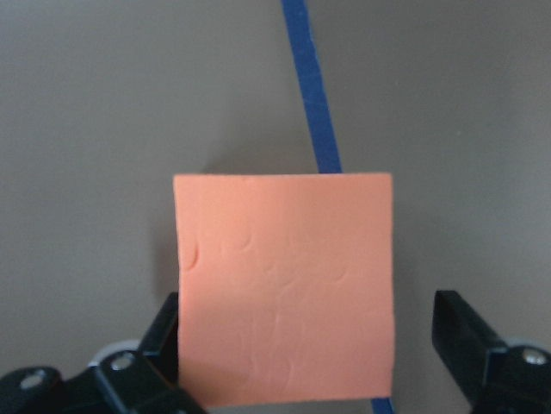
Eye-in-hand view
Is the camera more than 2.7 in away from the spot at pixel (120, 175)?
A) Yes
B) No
A) Yes
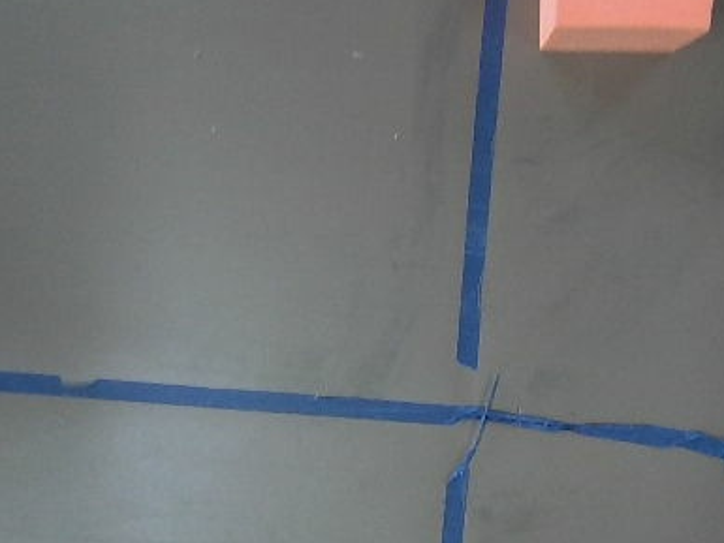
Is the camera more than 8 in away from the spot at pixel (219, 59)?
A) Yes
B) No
A) Yes
